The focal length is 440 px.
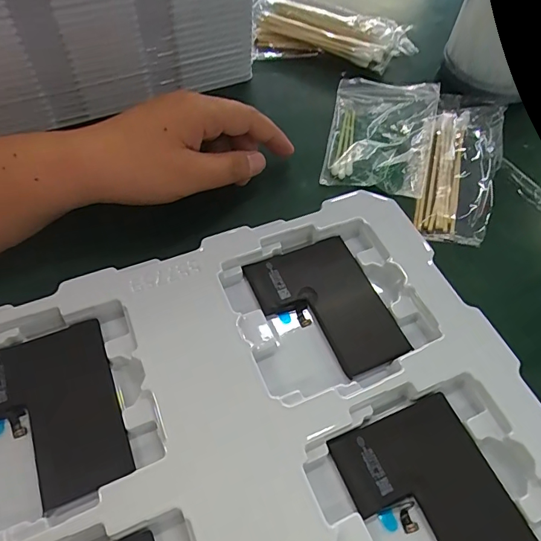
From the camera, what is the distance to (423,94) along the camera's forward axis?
1.123 feet

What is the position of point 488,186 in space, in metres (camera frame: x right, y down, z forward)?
(0.148, -0.057, 0.296)

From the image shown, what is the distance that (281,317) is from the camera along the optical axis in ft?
0.74

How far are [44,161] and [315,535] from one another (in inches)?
8.79

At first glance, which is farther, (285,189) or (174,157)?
(285,189)

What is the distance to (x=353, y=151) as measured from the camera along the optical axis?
318 millimetres

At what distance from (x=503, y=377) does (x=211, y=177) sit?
0.633 ft

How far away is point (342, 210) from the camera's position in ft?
0.83

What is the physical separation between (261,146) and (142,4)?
118 millimetres

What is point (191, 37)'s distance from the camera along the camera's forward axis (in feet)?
1.03

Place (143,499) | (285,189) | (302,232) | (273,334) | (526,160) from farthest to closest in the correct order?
(526,160) > (285,189) > (302,232) > (273,334) > (143,499)

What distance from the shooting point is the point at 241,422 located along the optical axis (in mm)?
188

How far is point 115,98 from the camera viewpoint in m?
0.33

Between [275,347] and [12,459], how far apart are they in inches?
4.89

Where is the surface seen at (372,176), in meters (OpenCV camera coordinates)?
(0.070, -0.065, 0.301)

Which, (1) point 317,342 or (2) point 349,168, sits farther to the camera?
(2) point 349,168

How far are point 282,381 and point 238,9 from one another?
26.4cm

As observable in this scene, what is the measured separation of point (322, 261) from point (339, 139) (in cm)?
12.7

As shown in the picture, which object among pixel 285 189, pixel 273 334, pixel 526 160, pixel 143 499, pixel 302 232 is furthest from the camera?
pixel 526 160

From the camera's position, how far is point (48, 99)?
0.31 meters

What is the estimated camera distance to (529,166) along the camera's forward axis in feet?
1.09

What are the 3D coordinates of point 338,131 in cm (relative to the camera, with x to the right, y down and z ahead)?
(5.2, -10.5, 33.1)

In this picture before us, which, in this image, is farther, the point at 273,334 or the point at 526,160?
the point at 526,160
